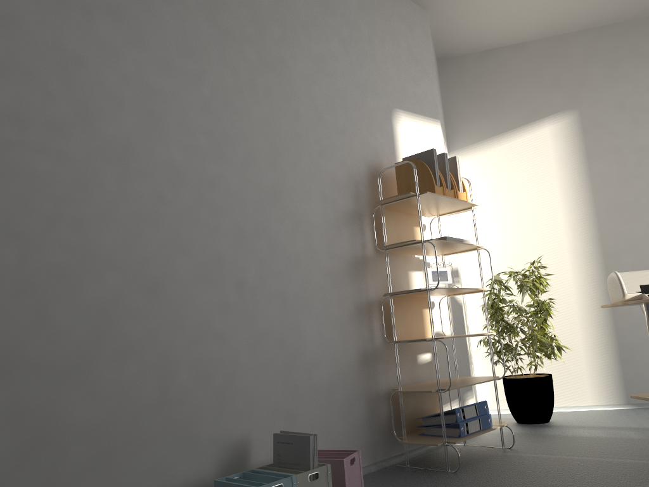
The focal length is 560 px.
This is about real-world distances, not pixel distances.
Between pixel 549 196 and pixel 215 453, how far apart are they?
340cm

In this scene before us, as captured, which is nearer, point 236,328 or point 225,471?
point 225,471

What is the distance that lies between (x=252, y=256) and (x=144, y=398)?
0.77m

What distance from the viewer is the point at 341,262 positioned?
9.70 ft

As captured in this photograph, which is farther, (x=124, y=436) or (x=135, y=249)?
(x=135, y=249)

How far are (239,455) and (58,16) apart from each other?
5.95 feet

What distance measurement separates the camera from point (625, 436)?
3154 millimetres

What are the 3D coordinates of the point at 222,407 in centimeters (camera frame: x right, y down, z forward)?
(-41, 66, 226)

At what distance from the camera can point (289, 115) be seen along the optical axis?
9.39 ft

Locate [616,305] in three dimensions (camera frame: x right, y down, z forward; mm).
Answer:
(1432, 303, 2752)

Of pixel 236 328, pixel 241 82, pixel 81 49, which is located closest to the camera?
pixel 81 49

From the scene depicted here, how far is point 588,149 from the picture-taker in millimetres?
4451

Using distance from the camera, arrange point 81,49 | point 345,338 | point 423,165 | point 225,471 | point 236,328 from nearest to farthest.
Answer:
1. point 81,49
2. point 225,471
3. point 236,328
4. point 345,338
5. point 423,165

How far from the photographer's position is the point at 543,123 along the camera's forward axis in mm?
4577

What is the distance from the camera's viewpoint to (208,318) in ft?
7.52

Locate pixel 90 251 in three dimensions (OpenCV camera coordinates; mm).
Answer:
(-825, 28, 1980)

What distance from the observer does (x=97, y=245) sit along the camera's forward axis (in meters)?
2.00

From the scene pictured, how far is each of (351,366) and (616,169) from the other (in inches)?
113

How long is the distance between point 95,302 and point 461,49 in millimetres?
3874

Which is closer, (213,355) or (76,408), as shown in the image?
(76,408)

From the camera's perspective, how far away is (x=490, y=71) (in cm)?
476

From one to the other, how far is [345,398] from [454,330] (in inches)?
45.4

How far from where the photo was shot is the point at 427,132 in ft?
12.6
